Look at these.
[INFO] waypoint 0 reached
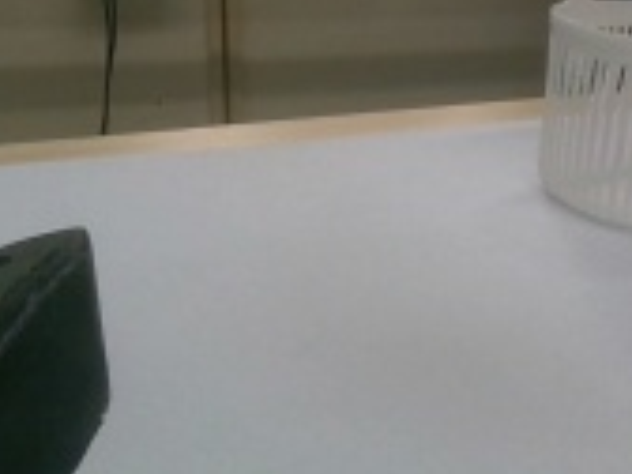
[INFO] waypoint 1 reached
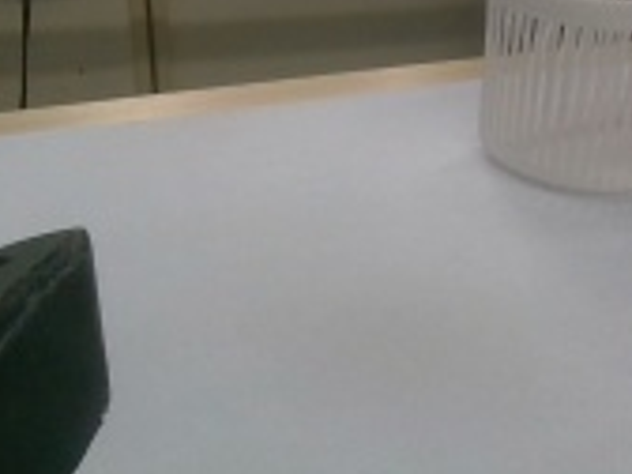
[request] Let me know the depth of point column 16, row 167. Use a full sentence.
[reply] The photo places point column 16, row 167 at a depth of 39.6cm.
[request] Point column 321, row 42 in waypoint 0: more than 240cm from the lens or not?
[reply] no
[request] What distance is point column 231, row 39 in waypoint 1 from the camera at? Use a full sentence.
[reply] The photo places point column 231, row 39 in waypoint 1 at a depth of 163.9cm.
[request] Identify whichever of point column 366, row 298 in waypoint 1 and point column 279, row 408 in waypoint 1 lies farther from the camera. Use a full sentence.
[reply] Checking point column 366, row 298 in waypoint 1 against point column 279, row 408 in waypoint 1, the farther from the camera turns out to be point column 366, row 298 in waypoint 1.
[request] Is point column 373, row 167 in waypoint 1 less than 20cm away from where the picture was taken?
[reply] no
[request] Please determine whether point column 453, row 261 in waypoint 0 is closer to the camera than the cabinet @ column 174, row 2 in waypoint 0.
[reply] yes
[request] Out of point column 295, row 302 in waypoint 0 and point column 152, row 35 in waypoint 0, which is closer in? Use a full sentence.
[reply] Of point column 295, row 302 in waypoint 0 and point column 152, row 35 in waypoint 0, nearest the camera position is point column 295, row 302 in waypoint 0.
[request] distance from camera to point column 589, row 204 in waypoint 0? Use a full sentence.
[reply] Along the camera's viewing axis, point column 589, row 204 in waypoint 0 is 39.3cm out.
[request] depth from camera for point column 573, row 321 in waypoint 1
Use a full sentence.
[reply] The scene depth at point column 573, row 321 in waypoint 1 is 29.0cm.
